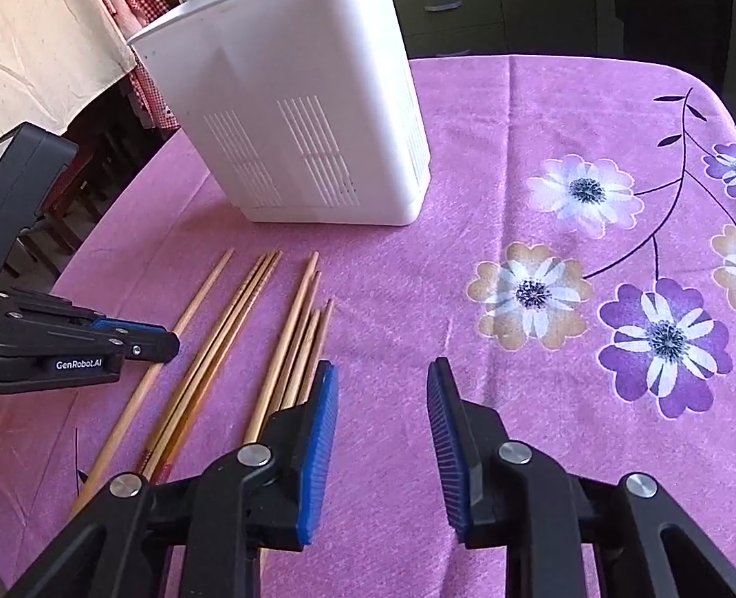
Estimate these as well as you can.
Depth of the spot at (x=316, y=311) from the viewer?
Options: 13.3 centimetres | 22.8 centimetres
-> 22.8 centimetres
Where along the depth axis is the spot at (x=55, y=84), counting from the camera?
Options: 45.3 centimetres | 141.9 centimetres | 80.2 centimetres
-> 80.2 centimetres
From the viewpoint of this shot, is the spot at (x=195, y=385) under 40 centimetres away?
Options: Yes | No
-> Yes
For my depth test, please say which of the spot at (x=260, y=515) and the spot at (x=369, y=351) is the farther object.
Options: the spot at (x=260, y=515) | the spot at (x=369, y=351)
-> the spot at (x=369, y=351)
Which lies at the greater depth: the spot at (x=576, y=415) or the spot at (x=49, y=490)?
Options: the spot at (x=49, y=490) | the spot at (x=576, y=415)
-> the spot at (x=49, y=490)
